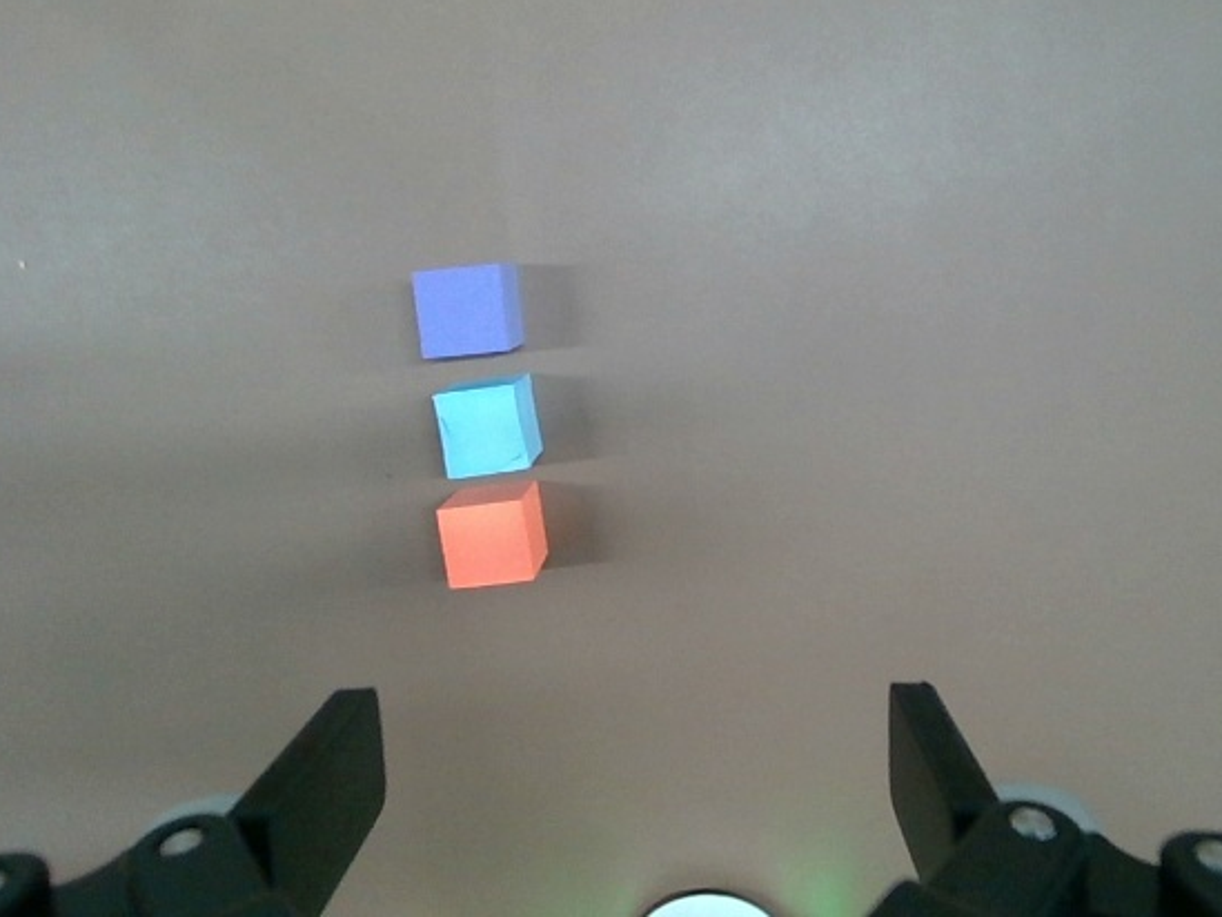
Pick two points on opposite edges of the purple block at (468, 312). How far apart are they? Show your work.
True size ≈ 6.1 cm
Opposite edges: (464, 267), (473, 356)
Apparent size = √((473 − 464)² + (356 − 267)²) = 89 px
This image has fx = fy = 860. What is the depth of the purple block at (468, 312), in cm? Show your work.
Distance from the camera = focal length × true size ÷ apparent size = 860 × 6.1 ÷ 89 = 58.9 cm
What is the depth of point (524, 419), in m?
0.615
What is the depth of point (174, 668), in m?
0.698
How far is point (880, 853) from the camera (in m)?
0.712
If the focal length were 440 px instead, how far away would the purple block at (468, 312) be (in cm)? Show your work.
Distance from the camera = focal length × true size ÷ apparent size = 440 × 6.1 ÷ 89 = 30.2 cm
